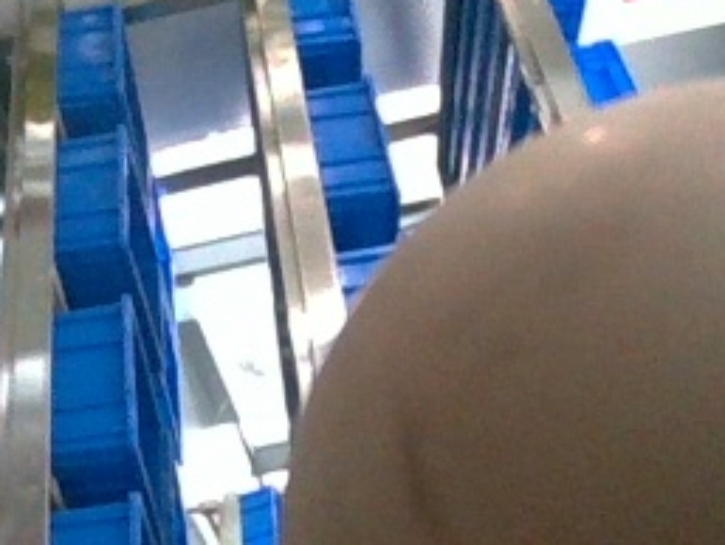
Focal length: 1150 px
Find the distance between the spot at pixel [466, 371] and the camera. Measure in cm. From where the picture was taken, the spot at pixel [466, 371] is about 6.1cm away.
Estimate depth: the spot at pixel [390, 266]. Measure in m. From the viewpoint of this photo, the spot at pixel [390, 266] is 0.072m away.
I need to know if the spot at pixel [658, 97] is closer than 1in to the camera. No.
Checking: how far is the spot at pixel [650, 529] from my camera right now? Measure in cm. From the viewpoint of this photo, the spot at pixel [650, 529] is 5.5cm away.
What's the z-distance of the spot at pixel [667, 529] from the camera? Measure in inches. Seen from the camera, the spot at pixel [667, 529] lies at a depth of 2.2in.
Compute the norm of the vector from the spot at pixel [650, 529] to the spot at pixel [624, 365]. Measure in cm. From the spot at pixel [650, 529] to the spot at pixel [624, 365] it is 0.8cm.
